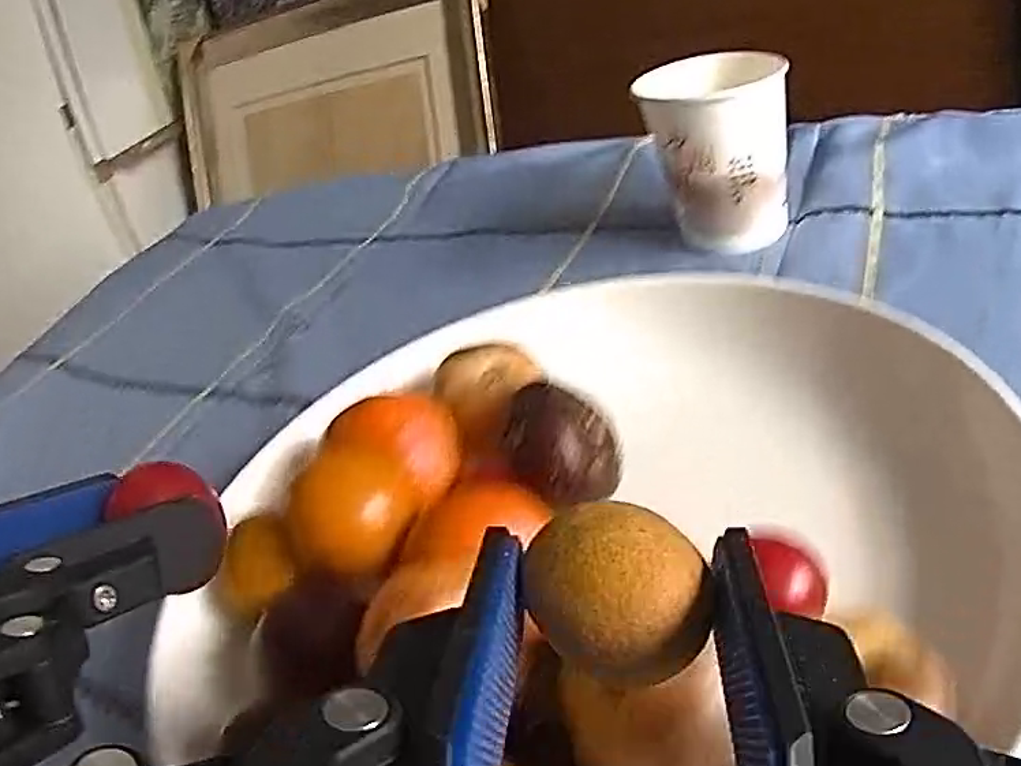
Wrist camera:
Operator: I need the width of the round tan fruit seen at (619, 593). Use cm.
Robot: 2.4 centimeters
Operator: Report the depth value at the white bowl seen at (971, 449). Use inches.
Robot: 8.9 inches
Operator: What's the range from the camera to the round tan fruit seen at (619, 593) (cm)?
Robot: 10.8 centimeters
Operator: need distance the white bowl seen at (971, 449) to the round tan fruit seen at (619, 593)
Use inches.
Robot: 6.1 inches
